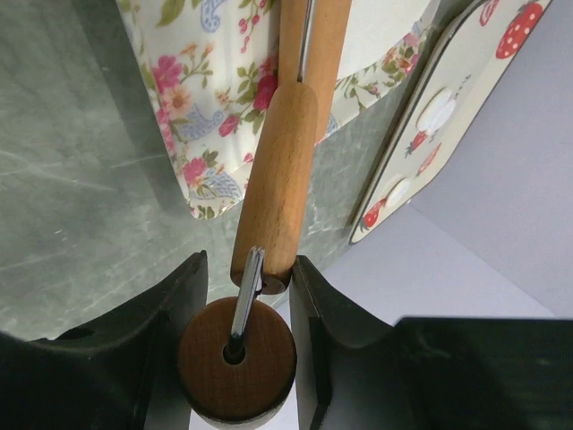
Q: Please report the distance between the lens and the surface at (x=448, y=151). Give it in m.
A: 0.656 m.
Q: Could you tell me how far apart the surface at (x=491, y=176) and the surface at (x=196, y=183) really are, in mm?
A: 610 mm.
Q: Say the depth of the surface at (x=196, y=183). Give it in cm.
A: 21.8 cm.
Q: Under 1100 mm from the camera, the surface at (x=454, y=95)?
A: Yes.
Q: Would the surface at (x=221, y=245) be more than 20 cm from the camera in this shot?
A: Yes.
